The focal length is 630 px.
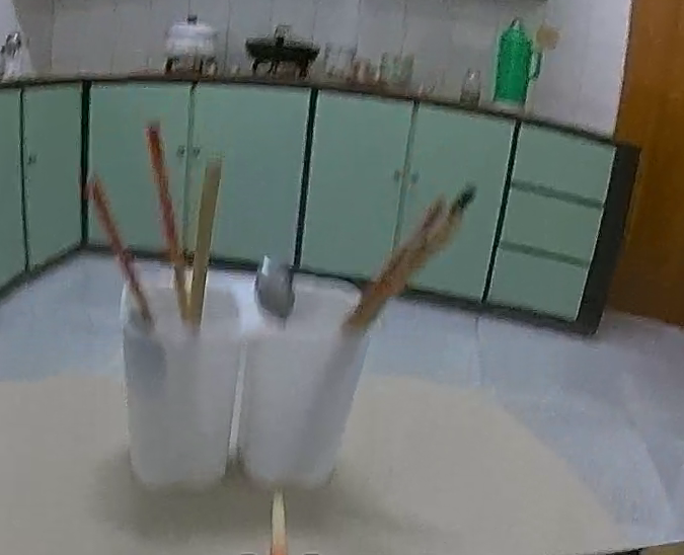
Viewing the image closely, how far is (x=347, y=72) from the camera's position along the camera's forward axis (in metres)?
2.333

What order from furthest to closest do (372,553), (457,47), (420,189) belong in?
(457,47), (420,189), (372,553)

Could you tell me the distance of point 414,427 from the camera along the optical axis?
19.39 inches

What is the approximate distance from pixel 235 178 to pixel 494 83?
1.094 m

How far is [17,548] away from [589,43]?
2849 mm

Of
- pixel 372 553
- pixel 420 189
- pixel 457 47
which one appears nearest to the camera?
pixel 372 553

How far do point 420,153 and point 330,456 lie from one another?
1.940 m

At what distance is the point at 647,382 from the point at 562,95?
51.69 inches

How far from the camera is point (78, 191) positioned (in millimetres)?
2438

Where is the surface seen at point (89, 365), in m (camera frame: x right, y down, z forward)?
(-0.681, 0.219, 1.582)

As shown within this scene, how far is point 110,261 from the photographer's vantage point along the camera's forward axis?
8.100 ft

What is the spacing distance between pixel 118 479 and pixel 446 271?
80.88 inches

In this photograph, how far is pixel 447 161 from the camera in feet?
7.314

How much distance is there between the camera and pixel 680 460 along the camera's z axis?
1523 mm

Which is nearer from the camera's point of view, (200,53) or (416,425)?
(416,425)

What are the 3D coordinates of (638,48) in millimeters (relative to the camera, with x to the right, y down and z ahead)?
(1331, -1103, 2470)

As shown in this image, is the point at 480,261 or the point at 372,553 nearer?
the point at 372,553

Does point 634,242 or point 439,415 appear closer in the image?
point 439,415

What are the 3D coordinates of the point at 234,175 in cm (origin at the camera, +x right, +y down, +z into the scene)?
(-40.4, -40.3, 238.1)

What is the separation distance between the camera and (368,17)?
2636 millimetres

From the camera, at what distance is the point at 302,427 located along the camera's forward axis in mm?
385

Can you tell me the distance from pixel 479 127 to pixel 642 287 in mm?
1243

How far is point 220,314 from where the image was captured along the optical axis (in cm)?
38.7
